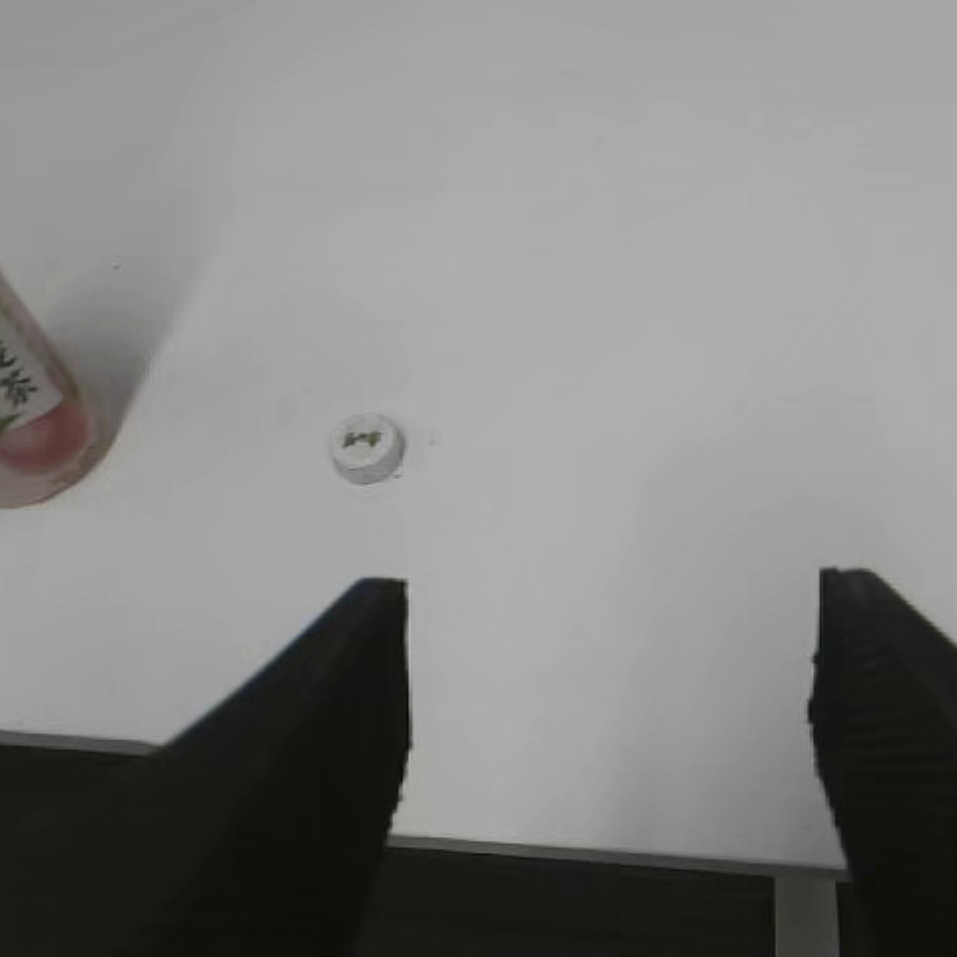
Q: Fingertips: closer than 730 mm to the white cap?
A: Yes.
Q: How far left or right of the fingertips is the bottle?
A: I'd say 213 mm to the left.
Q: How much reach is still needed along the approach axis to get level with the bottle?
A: Around 250 mm to go.
